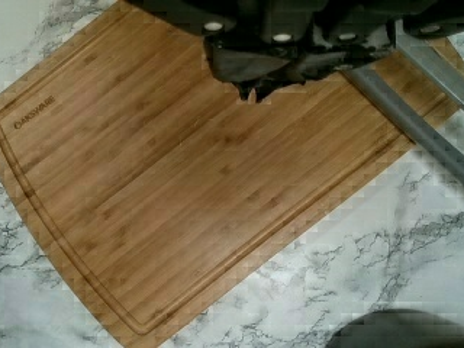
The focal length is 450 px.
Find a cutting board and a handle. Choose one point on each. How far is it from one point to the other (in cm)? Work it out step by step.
Cutting board: at (177, 196), depth ≈ 42.4 cm
Handle: at (415, 123), depth ≈ 38.8 cm
Gap in the image plane ≈ 21.6 cm
Depth gap = 42.4 − 38.8 = 3.6 cm
Total distance = √(gap in the image plane² + depth gap²) = √(21.6² + 3.6²) = 21.9 cm
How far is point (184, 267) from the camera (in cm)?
41.6
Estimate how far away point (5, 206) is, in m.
0.453
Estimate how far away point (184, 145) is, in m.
0.431
